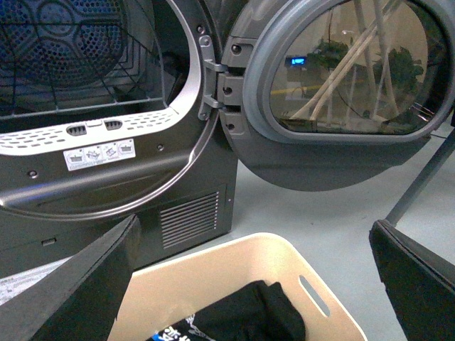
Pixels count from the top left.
**how far ahead along the gripper direction is the black garment located at column 258, row 312**
~19.6 cm

**lateral offset of the black garment located at column 258, row 312 from the gripper fingers?**
3.9 cm right

**What's the image-vertical offset of the black garment located at column 258, row 312 from the gripper's line in the wrist camera?**
34.2 cm down

